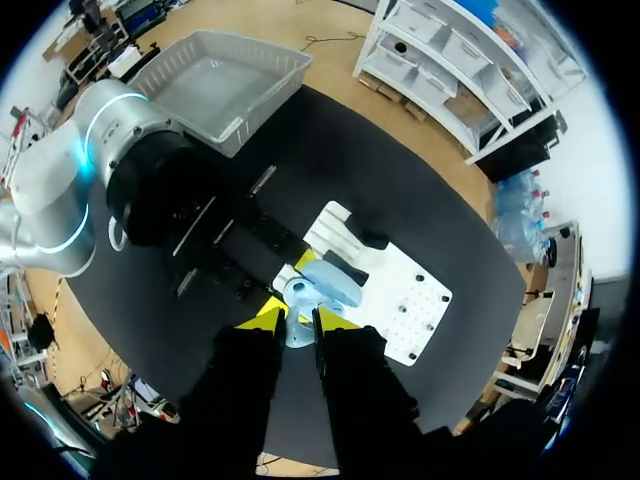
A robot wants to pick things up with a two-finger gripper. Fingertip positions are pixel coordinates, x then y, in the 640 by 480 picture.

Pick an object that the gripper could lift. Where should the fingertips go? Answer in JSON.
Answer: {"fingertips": [[353, 248], [367, 222]]}

